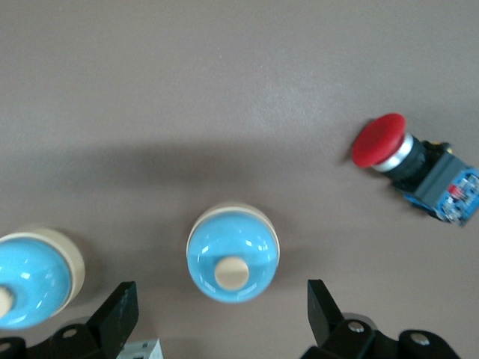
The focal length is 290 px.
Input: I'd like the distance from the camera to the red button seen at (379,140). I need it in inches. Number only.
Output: 6.5
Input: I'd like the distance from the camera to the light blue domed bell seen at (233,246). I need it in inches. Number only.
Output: 6.7
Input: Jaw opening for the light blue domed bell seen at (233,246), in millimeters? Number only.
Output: 57
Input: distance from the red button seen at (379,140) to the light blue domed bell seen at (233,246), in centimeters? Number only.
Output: 10.4
